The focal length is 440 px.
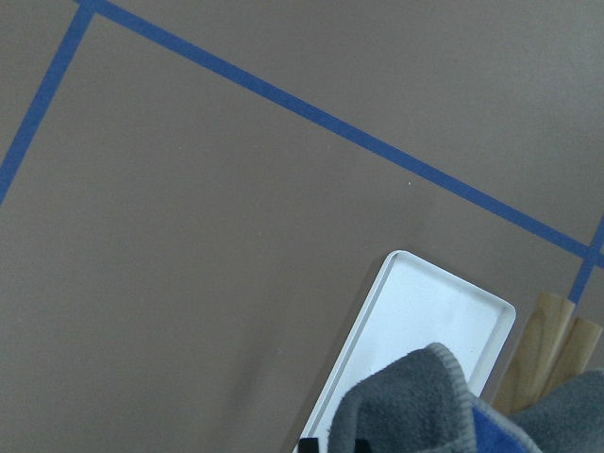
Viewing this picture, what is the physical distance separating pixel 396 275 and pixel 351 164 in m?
0.09

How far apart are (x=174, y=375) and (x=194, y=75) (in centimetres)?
20.0

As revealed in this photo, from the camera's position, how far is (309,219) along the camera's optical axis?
305mm

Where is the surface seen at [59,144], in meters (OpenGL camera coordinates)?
(-0.154, 0.054, -0.279)

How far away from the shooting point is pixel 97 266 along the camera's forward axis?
285mm

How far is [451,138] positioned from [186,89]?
0.619 ft

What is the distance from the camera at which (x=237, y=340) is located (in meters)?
0.30

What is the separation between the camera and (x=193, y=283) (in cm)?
29.4

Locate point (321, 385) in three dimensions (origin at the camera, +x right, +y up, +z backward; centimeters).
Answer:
(1.3, -11.0, -30.9)

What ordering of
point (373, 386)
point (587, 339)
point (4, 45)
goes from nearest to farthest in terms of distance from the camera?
point (373, 386), point (587, 339), point (4, 45)

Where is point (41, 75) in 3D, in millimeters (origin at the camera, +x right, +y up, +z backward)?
(-165, 97, -276)

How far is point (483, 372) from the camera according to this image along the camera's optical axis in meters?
0.33

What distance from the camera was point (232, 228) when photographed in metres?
0.30

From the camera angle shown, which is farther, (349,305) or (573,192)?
(573,192)

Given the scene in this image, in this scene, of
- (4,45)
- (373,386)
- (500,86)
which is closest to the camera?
(373,386)

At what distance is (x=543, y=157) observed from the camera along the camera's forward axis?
12.99 inches

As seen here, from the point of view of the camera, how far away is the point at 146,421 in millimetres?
292

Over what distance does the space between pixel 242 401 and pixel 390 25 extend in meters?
0.28

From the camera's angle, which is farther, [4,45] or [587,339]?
[4,45]

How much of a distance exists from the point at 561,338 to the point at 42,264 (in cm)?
29.6

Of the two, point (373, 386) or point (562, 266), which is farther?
point (562, 266)

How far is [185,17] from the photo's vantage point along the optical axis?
288mm

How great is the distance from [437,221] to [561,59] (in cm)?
15.6
